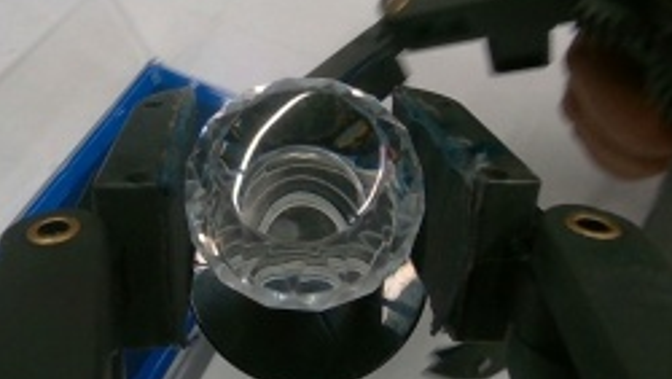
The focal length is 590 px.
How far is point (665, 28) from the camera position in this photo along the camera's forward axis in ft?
0.475

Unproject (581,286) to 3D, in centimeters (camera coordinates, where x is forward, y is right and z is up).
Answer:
(7.0, 2.8, -1.1)

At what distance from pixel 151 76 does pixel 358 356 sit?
190 millimetres

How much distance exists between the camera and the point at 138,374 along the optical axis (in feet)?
0.621

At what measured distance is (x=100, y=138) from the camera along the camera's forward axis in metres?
0.235

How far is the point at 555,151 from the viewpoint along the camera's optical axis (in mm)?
272

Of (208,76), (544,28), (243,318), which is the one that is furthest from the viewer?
(208,76)

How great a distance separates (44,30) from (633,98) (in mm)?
204

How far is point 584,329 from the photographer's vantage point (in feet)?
0.224

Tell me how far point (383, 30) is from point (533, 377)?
0.108m

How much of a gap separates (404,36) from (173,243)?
0.103 metres

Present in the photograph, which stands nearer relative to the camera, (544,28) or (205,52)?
(544,28)

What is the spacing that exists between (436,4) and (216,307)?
0.098 metres

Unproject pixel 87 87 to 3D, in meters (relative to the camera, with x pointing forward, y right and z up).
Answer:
(0.248, -0.111, 0.046)

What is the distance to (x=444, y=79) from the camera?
29.1 cm

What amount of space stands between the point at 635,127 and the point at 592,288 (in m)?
0.115

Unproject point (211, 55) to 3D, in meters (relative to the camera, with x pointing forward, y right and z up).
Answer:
(0.287, -0.063, 0.068)

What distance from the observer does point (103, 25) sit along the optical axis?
243 millimetres

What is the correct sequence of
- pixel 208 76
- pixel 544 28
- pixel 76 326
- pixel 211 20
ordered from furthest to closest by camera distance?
1. pixel 211 20
2. pixel 208 76
3. pixel 544 28
4. pixel 76 326

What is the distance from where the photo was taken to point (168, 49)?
0.941 feet

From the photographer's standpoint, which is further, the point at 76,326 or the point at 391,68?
the point at 391,68

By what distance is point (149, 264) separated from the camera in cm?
8.0

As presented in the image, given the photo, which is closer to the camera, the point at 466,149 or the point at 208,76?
the point at 466,149
